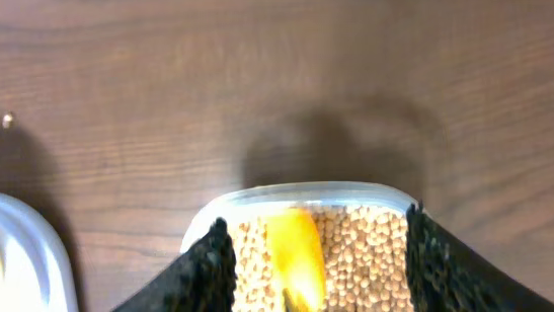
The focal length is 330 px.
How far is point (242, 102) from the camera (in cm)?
26.5
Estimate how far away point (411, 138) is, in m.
0.252
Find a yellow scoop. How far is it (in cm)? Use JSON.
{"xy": [293, 234], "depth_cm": 20.6}
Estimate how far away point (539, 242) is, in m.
0.249
